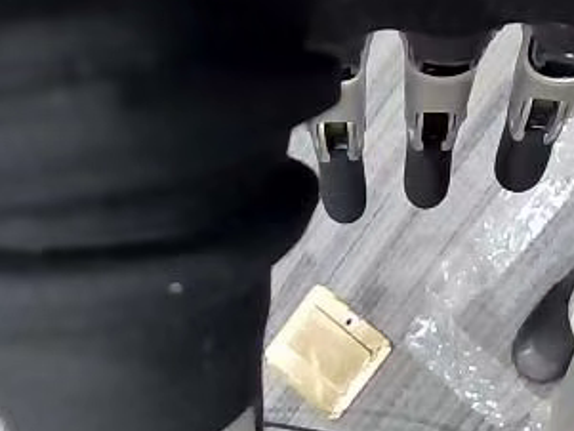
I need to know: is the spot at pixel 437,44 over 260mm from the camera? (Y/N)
N
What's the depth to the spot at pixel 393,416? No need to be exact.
Around 60cm.
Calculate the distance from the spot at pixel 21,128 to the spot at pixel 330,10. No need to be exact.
3cm or so.
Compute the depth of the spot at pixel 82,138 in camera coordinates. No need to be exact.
Estimated at 5cm.
